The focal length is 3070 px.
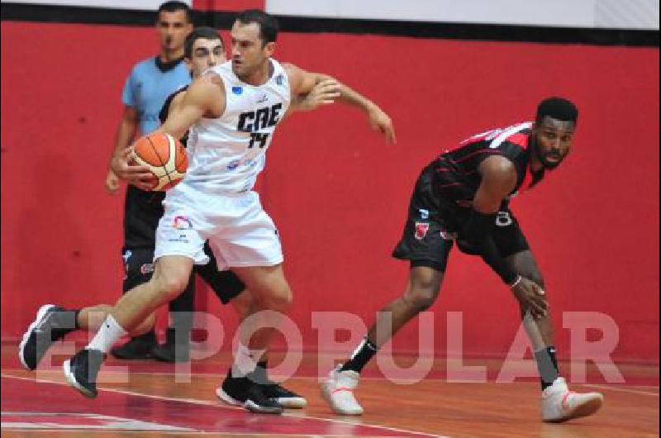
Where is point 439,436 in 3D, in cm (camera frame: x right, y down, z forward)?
(57, 113, 1599)

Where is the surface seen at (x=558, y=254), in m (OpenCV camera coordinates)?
(1.96, 0.31, 26.30)

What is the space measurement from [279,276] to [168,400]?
1308mm

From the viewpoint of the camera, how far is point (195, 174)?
55.6ft

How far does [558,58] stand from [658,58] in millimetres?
847

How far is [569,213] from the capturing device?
2628 cm

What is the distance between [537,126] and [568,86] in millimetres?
8421

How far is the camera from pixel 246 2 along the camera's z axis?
2516 cm

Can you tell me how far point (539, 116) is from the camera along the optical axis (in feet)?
58.3

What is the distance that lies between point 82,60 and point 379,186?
2.78 metres

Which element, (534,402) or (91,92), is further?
(91,92)

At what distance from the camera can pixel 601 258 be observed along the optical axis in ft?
86.5

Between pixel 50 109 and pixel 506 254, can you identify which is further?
pixel 50 109

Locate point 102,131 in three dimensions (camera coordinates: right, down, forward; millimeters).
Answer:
(-1880, -720, 25375)

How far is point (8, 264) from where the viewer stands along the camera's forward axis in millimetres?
25266

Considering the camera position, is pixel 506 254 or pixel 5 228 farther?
pixel 5 228

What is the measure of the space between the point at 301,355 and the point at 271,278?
8071mm

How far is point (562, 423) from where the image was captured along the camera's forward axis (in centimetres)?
1808

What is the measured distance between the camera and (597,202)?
1035 inches

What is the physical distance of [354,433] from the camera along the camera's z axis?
15.9 m

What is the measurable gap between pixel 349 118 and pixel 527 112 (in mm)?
1517
